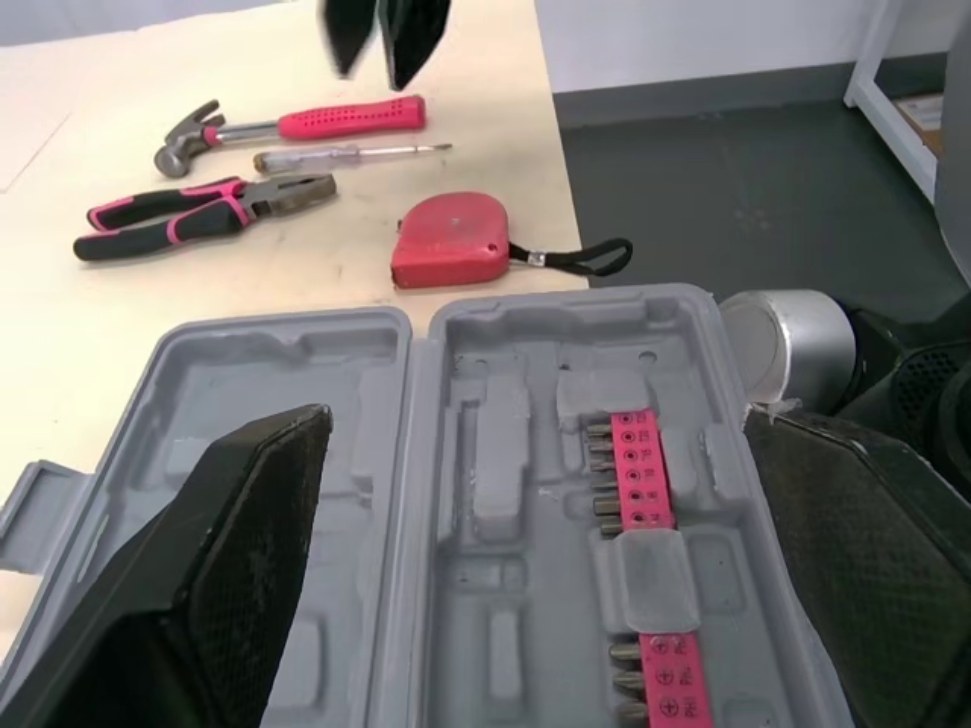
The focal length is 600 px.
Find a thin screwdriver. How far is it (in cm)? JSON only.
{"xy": [351, 153], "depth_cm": 37.4}
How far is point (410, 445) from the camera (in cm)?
22.0
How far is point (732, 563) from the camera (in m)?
0.19
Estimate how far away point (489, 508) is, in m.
0.20
